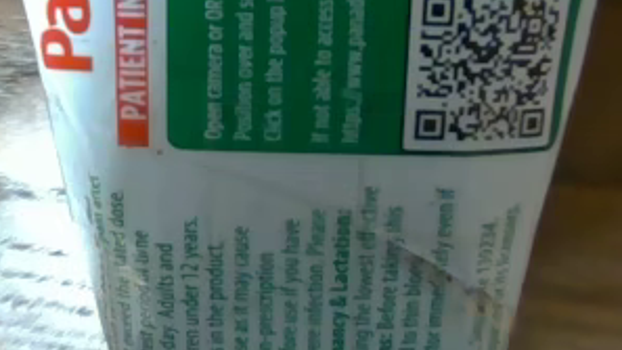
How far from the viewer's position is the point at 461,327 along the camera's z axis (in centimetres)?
6.5

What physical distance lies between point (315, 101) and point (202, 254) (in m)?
0.018

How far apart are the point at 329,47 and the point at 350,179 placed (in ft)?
0.039

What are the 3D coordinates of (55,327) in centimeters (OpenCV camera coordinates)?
(-4.2, 2.5, 11.1)

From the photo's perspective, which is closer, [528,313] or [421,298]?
[421,298]

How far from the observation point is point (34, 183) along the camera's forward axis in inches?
3.96

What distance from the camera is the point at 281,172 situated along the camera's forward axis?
2.37 inches

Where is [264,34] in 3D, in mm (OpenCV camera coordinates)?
(-4, -12, 56)

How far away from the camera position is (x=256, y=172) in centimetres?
6.0

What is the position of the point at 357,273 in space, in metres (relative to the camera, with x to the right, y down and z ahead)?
(0.004, 0.009, 0.063)

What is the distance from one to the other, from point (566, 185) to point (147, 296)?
62mm

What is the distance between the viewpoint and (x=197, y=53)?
5.7 centimetres

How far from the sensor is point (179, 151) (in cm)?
6.0

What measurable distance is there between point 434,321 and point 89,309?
66mm

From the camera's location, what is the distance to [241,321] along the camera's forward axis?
0.065 metres

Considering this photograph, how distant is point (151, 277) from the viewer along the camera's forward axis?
2.51 inches

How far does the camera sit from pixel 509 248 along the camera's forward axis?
6.3 centimetres

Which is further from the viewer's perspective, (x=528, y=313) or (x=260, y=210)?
(x=528, y=313)

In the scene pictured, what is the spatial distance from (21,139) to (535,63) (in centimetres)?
7.3

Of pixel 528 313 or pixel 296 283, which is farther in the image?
pixel 528 313
